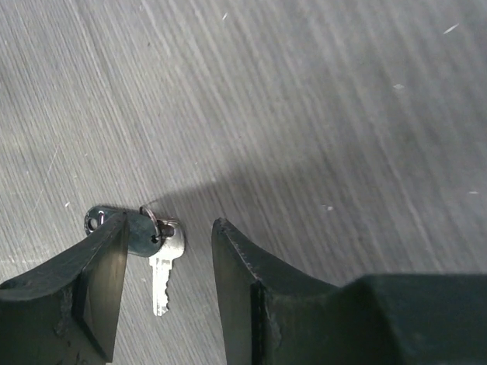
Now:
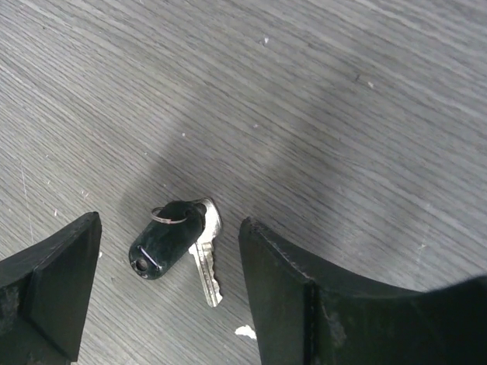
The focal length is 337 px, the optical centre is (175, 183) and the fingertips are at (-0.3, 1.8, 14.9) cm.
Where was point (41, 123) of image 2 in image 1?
[96, 122]
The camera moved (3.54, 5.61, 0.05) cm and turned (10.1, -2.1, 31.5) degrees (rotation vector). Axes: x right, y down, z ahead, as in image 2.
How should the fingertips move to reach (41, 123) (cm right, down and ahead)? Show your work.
In image 1: (96, 122)
Lens distortion: small
Corrected for the turn = (96, 122) rotated by (-10.1, 2.1, -31.5) degrees = (105, 225)
Shift in y = 225 − 123 = 102 px
Pixels from centre = 225 − 183 = 42 px
Depth = (focal length × move down − pixels from centre × move ahead) / shift = (337 × 5.61 − 42 × 0.05) / 102 = (1890.57 − 2.1) / 102 = 1888.47 / 102 = 18.5 cm
Right of the camera = (x − centre x) × depth / focal length = (41 − 175) × 18.5 / 337 = -7.4 cm
Down from the camera = (y − centre y) × depth / focal length = (123 − 183) × 18.5 / 337 = -3.3 cm
Offset = (right, down, depth) − fingertips = (-7.4, -3.3, 18.5) − (-0.3, 1.8, 14.9) = (-7.1, -5.1, 3.6) cm
Between the fingers? no
